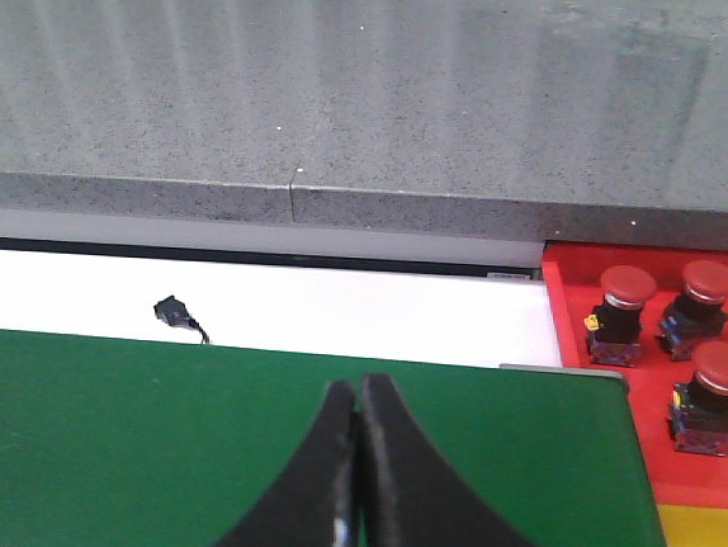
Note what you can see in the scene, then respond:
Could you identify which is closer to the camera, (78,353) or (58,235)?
(78,353)

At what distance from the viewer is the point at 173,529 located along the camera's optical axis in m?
0.325

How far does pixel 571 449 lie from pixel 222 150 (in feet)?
1.319

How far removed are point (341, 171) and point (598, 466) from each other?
318 mm

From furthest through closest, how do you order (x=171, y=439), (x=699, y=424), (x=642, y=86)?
(x=642, y=86) → (x=699, y=424) → (x=171, y=439)

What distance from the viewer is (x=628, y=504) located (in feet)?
1.079

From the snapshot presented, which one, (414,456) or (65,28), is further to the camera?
(65,28)

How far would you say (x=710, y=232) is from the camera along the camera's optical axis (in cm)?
50.2

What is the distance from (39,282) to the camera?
1.916ft

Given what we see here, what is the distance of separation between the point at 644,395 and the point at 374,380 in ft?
1.352

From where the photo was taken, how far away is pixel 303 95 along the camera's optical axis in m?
0.676

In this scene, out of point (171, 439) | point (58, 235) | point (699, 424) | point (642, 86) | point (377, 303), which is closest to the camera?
point (171, 439)

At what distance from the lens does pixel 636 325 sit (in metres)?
0.463

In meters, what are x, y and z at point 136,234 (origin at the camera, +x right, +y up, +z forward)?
(-0.223, 0.039, 0.608)

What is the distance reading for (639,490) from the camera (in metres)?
0.335

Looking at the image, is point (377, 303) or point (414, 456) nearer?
point (414, 456)

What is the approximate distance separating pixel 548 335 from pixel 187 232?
0.345 meters

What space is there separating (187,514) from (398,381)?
5.62 inches

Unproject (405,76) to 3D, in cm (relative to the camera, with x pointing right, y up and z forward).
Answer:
(4.8, 22.7, 71.2)

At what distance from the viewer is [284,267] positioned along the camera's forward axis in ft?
1.973

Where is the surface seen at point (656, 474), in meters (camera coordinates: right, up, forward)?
(0.191, -0.131, 0.414)

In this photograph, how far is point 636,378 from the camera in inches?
18.78
